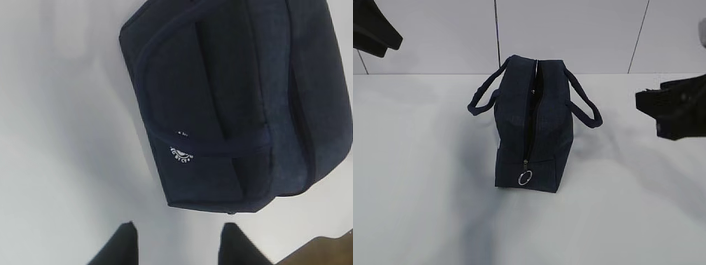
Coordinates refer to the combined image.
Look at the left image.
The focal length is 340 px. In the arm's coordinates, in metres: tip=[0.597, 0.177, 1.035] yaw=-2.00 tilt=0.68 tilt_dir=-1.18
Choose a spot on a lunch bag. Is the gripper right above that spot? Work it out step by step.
Lunch bag: at (243, 105)
Where the gripper would land: (48, 215)
Error right in the image: about 0.128 m
Error up in the image: about 0.098 m
Image right, in the arm's axes = (cos(yaw), sin(yaw)) = (cos(-2.00), sin(-2.00)) = (-0.416, -0.909)
Image up, in the arm's axes = (-sin(yaw), cos(yaw)) = (0.909, -0.416)
Move = error right * image right + error up * image up = 0.128 * (-0.416, -0.909) + 0.098 * (0.909, -0.416) = (0.036, -0.157) m
New position = tip + move = (0.597, 0.177) + (0.036, -0.157) = (0.633, 0.020) m
Length of the move = sqrt(0.036^2 + (-0.157)^2) = 0.161 m
Lined up (within 0.02 m)? 0.161 >= 0.02, so no
